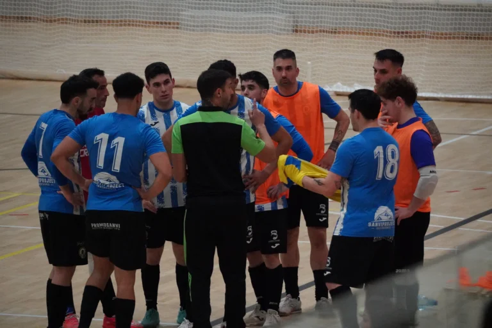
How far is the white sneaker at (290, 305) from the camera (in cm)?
3460.0
